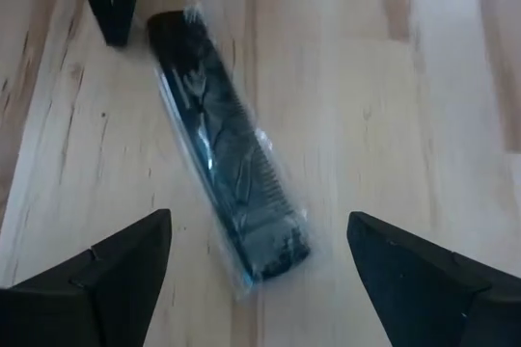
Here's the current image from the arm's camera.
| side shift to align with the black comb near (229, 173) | Left: 11 mm. |
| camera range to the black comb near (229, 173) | 125 mm. |
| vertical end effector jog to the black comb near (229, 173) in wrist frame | Up: 14 mm. |
